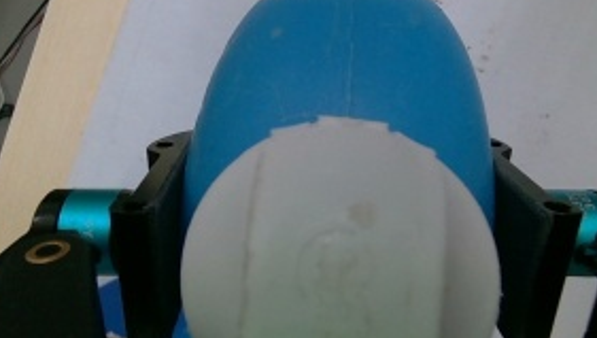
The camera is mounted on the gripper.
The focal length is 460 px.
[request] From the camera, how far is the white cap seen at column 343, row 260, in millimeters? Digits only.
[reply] 58
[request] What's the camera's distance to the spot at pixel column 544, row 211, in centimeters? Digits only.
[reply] 8.0
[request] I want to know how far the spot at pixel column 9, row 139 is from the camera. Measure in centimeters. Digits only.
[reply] 46.4
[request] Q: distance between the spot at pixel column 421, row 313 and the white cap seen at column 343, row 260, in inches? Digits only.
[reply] 0.4
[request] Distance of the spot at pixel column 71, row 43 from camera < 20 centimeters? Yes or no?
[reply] no
